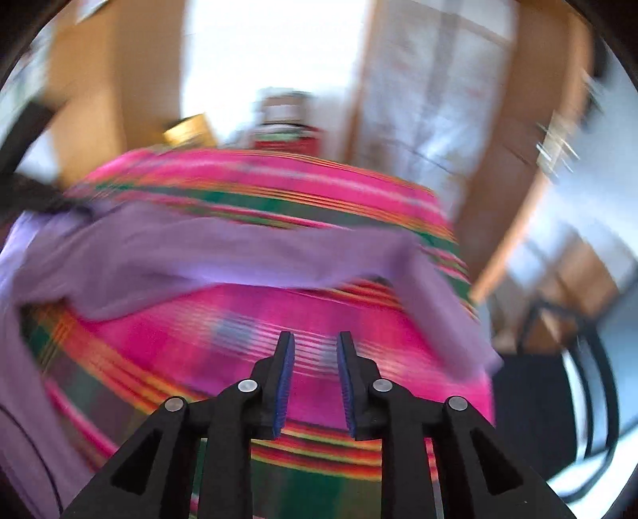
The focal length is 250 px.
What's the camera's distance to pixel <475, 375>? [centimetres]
15.2 cm.
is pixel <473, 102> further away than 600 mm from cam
Yes.
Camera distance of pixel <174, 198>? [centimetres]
29.5 cm.
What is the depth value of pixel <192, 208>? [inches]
11.0 in.
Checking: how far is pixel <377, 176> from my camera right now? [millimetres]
413 mm.
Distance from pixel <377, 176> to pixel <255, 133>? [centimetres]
87.7 cm.
